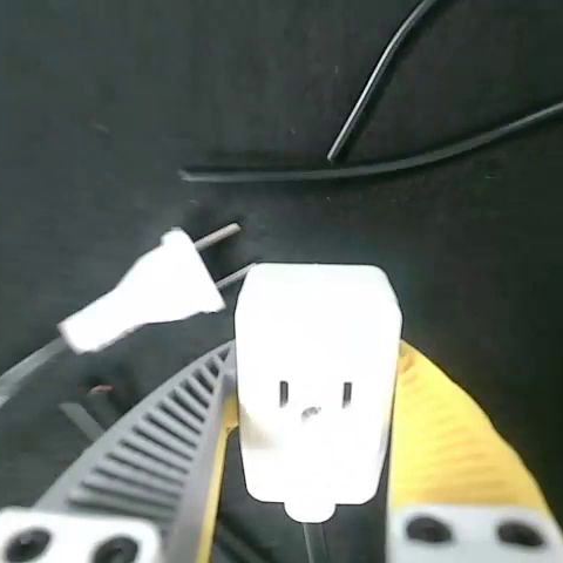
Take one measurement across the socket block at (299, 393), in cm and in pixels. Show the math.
Actual size ~ 3.1 cm
Edges: (237, 393), (393, 393)
Apparent size = 393 - 237 = 156 px
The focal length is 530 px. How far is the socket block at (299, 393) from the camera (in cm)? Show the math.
Distance from the camera = focal length * actual size / apparent size = 530 * 3.1 / 156 = 10.5 cm
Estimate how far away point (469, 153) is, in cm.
14.9
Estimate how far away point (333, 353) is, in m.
0.100
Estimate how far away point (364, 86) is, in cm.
14.3
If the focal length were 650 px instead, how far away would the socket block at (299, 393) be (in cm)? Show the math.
Distance from the camera = focal length * actual size / apparent size = 650 * 3.1 / 156 = 12.9 cm
